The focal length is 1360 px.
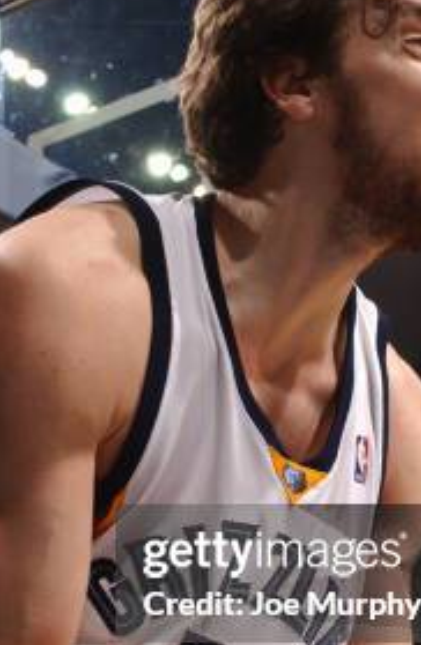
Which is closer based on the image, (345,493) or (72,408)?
(72,408)

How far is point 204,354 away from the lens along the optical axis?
5.67ft

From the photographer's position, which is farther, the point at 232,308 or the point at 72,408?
the point at 232,308

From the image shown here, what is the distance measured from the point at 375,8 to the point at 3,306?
871 millimetres

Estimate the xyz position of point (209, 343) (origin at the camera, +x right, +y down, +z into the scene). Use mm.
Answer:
(-1, 27, 1743)

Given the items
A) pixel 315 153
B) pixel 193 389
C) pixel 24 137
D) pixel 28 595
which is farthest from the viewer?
pixel 24 137

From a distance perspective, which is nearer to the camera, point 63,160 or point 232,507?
point 232,507

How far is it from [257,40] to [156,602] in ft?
3.19

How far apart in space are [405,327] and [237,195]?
16.2 m

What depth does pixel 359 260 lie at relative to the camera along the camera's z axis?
195cm

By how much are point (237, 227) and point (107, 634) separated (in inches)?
24.4

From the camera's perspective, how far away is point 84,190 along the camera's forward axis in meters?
1.82

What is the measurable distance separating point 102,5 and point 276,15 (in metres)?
2.47

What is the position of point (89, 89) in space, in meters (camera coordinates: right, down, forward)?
(-0.39, -0.75, 4.41)

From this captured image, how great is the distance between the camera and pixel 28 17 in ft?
14.5

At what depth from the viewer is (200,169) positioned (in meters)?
2.26

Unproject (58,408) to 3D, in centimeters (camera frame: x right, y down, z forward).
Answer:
(-16, 9, 149)

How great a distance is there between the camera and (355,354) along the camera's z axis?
6.56 ft

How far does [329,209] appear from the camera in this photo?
196cm

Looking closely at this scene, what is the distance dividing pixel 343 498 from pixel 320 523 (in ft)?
0.20

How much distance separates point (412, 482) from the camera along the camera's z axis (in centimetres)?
207

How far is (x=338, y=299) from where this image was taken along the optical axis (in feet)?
6.44

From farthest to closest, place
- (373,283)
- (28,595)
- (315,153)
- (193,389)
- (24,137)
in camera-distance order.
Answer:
(373,283)
(24,137)
(315,153)
(193,389)
(28,595)
